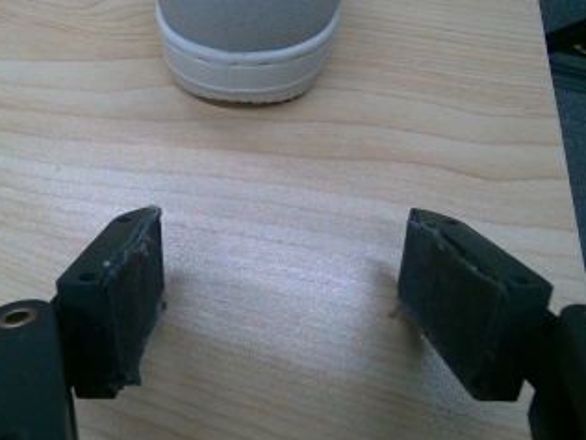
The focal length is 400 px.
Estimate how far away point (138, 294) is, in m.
0.075
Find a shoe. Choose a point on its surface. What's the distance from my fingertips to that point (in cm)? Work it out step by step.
Where the fingertips would meet: pixel (281, 246), depth: about 11.2 cm
Shoe: pixel (245, 47), depth: about 11.6 cm
Ahead = object depth - fingertip depth = 11.6 - 11.2 = 0.4 cm
Right of the fingertips: about -1.0 cm
Down from the fingertips: about -5.7 cm
Distance = sqrt(ahead^2 + right^2 + down^2) = sqrt(0.4^2 + (-1.0)^2 + (-5.7)^2) = 5.8 cm
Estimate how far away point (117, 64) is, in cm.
14.8
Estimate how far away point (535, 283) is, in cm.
6.1
